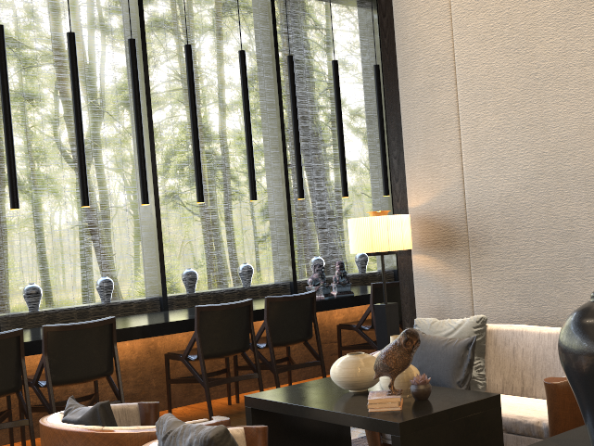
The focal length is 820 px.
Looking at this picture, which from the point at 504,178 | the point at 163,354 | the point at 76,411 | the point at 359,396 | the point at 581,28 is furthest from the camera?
the point at 163,354

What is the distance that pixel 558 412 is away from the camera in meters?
3.30

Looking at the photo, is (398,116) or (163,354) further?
(163,354)

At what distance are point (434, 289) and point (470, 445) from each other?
183cm

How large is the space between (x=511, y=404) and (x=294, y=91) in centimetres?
414

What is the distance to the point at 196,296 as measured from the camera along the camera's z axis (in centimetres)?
800

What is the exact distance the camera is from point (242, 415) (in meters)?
5.85

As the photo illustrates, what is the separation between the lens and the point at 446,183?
4.81 m

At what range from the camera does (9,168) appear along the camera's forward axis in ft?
19.0

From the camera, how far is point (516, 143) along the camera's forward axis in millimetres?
4376

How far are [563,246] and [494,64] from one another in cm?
108

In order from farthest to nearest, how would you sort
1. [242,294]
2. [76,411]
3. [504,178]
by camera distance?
[242,294] > [504,178] > [76,411]

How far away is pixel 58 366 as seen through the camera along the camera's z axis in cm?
513

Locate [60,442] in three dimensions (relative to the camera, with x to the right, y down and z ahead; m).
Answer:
(-0.86, 0.80, 3.04)

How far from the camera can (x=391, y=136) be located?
202 inches

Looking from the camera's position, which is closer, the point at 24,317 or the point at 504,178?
the point at 504,178

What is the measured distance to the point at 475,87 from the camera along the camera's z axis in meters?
4.59

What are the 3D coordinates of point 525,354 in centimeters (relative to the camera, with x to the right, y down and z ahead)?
(115, 66, 402)

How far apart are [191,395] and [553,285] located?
3.29m

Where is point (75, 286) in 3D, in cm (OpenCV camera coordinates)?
(-192, 56, 729)

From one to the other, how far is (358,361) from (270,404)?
1.43 feet

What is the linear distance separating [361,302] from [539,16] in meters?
3.47

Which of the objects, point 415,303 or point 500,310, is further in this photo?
point 415,303
